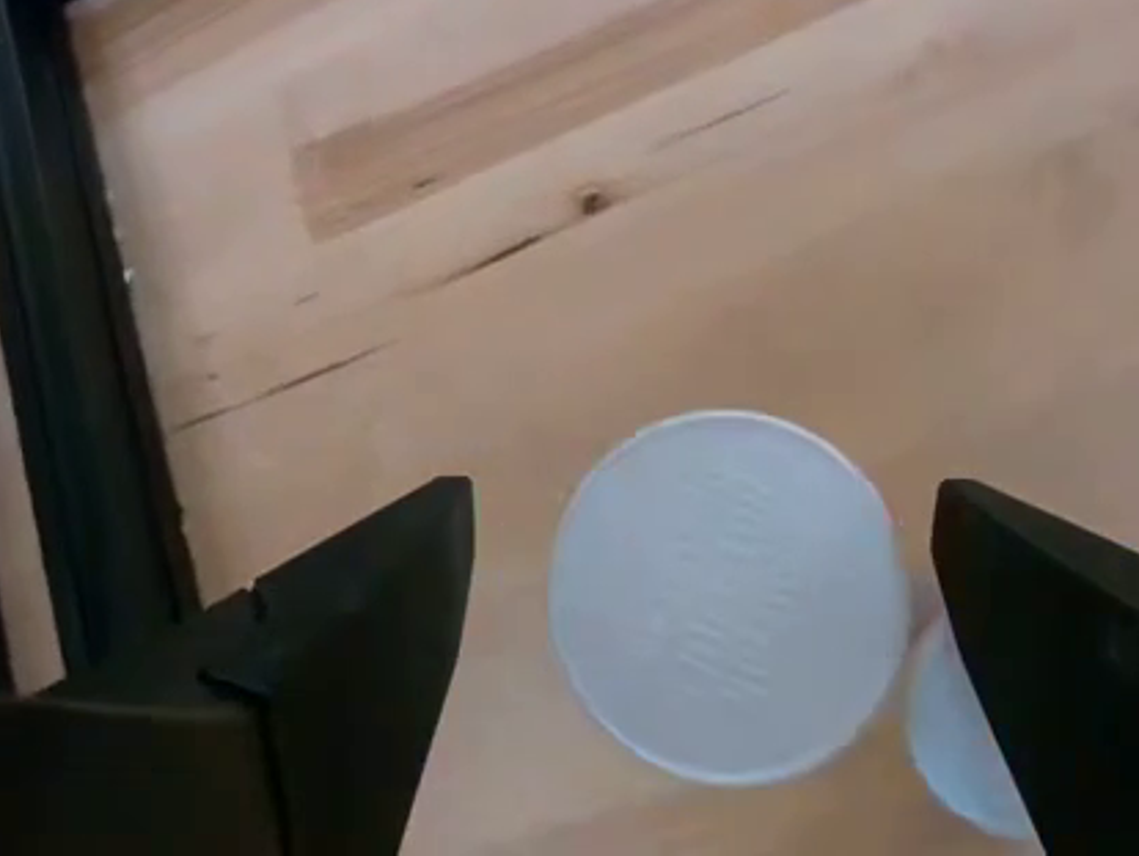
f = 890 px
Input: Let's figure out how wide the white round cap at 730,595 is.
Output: 41 millimeters
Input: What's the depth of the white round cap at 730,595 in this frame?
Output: 103 millimeters
